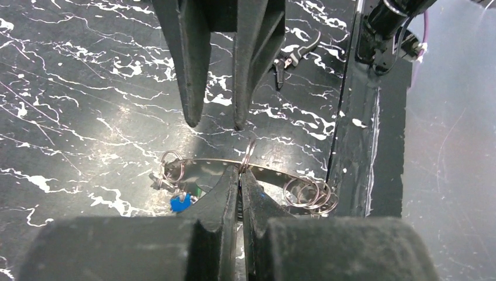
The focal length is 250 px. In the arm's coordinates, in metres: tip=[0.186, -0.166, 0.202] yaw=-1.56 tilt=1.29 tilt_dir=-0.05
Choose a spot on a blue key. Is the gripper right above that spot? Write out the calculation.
Blue key: pixel (179, 202)
Going straight down, the gripper lands at: (212, 214)
Error right in the image ≈ -0.042 m
Error up in the image ≈ 0.012 m
Image right, in the arm's axes = (cos(yaw), sin(yaw)) = (cos(-1.56), sin(-1.56)) = (0.011, -1.000)
Image up, in the arm's axes = (-sin(yaw), cos(yaw)) = (1.000, 0.011)
Move = error right × image right + error up × image up = -0.042 × (0.011, -1.000) + 0.012 × (1.000, 0.011) = (0.012, 0.042) m
New position = tip + move = (0.186, -0.166) + (0.012, 0.042) = (0.198, -0.124) m
Length of the move = √(0.012² + 0.042²) = 0.044 m
Lined up (within 0.02 m)? 0.044 ≥ 0.02, so no
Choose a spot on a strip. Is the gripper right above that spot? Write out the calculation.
Strip: pixel (199, 167)
Going straight down, the gripper lands at: (212, 214)
Error right in the image ≈ -0.020 m
Error up in the image ≈ 0.059 m
Image right, in the arm's axes = (cos(yaw), sin(yaw)) = (cos(-1.56), sin(-1.56)) = (0.011, -1.000)
Image up, in the arm's axes = (-sin(yaw), cos(yaw)) = (1.000, 0.011)
Move = error right × image right + error up × image up = -0.020 × (0.011, -1.000) + 0.059 × (1.000, 0.011) = (0.059, 0.021) m
New position = tip + move = (0.186, -0.166) + (0.059, 0.021) = (0.245, -0.145) m
Length of the move = √(0.059² + 0.021²) = 0.063 m
Lined up (within 0.02 m)? 0.063 ≥ 0.02, so no
